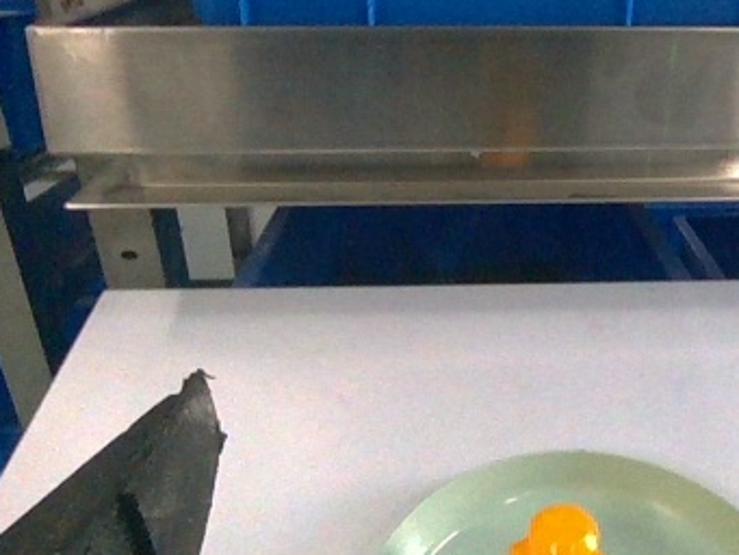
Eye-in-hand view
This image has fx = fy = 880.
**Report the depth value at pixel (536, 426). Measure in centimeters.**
45.1 centimeters

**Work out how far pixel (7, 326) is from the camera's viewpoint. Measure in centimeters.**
70.8 centimeters

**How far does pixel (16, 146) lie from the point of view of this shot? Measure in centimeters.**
75.3 centimeters

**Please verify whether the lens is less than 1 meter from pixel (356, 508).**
yes

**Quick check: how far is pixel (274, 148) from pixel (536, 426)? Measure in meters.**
0.205 meters

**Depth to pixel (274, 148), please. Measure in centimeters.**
48.1 centimeters

